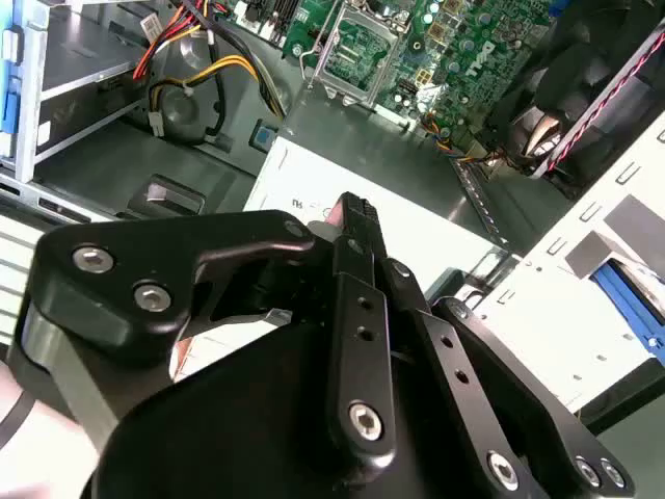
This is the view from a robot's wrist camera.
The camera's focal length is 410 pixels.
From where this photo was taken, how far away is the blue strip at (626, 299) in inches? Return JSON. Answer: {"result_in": 13.1}
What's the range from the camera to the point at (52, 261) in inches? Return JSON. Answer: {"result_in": 2.6}
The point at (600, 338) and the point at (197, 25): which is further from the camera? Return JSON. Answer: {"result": "point at (600, 338)"}
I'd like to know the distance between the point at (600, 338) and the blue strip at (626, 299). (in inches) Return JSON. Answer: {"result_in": 6.4}
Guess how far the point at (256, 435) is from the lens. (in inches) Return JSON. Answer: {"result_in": 2.5}
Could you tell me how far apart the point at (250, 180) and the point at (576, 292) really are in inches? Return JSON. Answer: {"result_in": 14.0}
